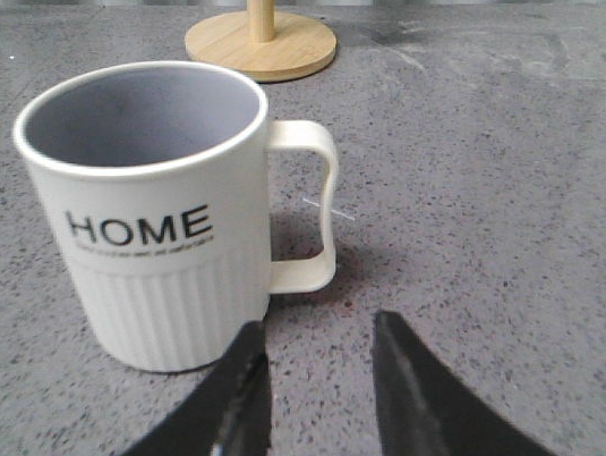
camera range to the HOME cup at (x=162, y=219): 6.8 inches
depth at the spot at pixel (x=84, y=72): 17.6 inches
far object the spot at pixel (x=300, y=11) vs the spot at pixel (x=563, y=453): the spot at pixel (x=300, y=11)
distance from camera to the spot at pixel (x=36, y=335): 9.5 inches
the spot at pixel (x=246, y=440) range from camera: 3.3 inches
